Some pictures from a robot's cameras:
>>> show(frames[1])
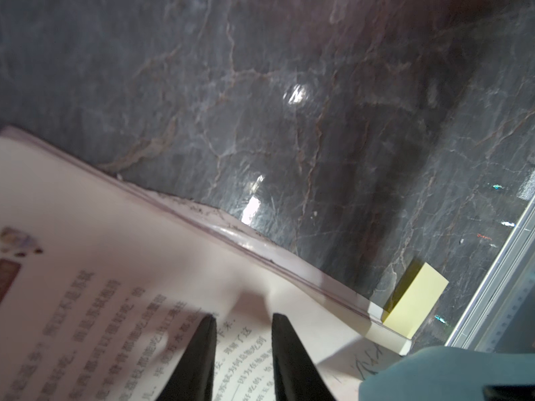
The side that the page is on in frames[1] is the left.
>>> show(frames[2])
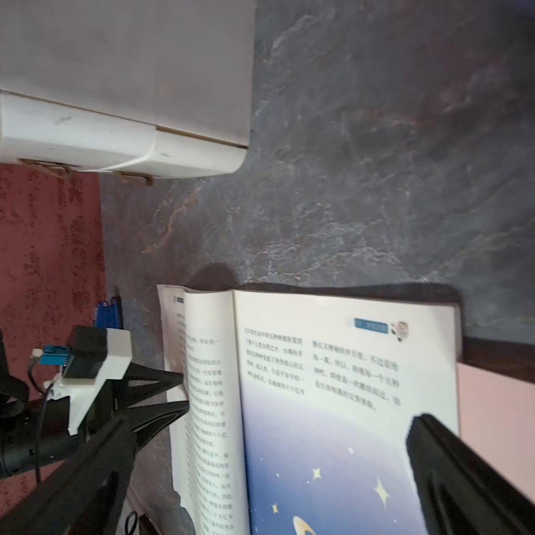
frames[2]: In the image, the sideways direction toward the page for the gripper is right.
